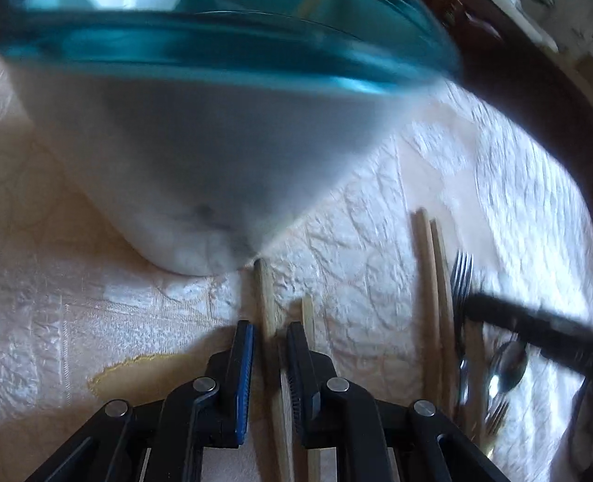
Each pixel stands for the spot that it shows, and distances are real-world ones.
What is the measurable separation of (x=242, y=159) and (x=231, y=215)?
23 mm

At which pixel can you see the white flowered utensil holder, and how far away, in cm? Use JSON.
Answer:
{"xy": [197, 146], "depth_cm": 4.0}

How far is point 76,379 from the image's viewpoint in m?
0.08

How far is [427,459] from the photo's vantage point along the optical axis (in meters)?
0.05

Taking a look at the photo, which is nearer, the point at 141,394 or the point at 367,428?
the point at 367,428

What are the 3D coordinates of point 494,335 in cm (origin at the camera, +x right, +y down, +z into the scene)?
(14.6, 6.4, 16.2)

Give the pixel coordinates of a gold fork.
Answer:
[496,418]

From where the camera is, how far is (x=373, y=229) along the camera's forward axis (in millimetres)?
164

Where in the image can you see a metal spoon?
(509,369)

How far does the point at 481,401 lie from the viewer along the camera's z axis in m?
0.13

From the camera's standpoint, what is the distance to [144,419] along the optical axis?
0.203 ft

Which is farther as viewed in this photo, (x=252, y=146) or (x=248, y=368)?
(x=248, y=368)

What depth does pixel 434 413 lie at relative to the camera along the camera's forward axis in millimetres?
65

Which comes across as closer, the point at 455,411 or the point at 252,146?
the point at 252,146

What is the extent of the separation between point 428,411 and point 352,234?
0.349ft

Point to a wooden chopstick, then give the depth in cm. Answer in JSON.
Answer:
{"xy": [267, 294], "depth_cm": 13.1}

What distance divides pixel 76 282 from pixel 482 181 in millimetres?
309

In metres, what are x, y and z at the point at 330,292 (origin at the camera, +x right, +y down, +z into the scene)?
(0.017, 0.026, 0.141)

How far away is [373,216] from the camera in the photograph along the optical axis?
167 mm

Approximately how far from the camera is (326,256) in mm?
149

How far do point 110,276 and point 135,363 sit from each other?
4.1cm
